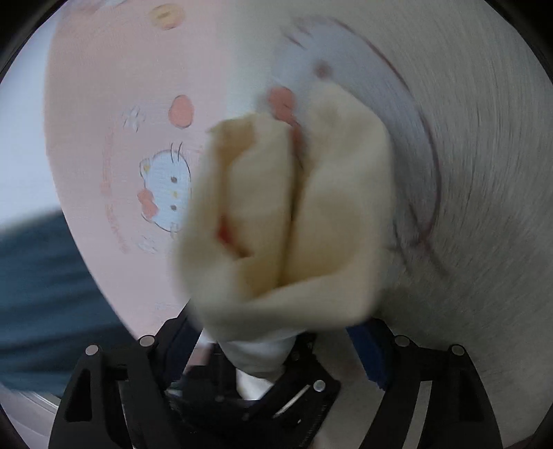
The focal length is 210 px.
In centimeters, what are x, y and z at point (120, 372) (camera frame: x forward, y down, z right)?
(5.4, 5.6, -6.3)

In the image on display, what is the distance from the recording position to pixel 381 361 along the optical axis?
0.069 metres

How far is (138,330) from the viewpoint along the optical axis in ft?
2.227

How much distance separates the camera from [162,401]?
43 millimetres

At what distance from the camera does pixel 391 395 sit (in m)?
0.047

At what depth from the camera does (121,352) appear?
0.060 metres

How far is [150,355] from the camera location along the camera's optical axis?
66mm

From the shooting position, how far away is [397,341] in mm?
75

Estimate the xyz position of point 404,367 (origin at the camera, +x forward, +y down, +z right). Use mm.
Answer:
(58, 51, 48)

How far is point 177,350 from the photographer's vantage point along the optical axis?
0.081m

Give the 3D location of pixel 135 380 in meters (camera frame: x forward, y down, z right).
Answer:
(0.048, 0.050, -0.049)

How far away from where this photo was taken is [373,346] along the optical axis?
79 millimetres
